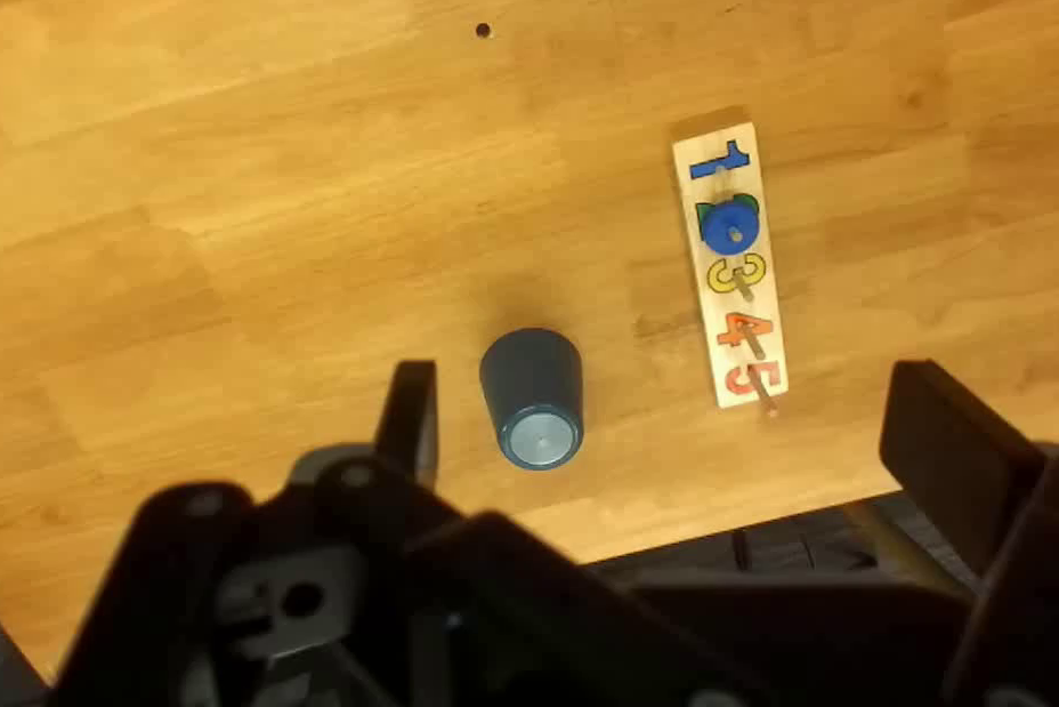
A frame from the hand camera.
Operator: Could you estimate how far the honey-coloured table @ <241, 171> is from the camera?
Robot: 558 mm
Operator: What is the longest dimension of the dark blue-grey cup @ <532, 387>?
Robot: 105 mm
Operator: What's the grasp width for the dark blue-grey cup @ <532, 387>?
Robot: 69 mm
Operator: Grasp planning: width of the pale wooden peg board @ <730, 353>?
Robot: 57 mm
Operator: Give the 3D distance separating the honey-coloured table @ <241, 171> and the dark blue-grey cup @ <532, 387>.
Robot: 242 mm
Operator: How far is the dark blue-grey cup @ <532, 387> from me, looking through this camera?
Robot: 569 mm
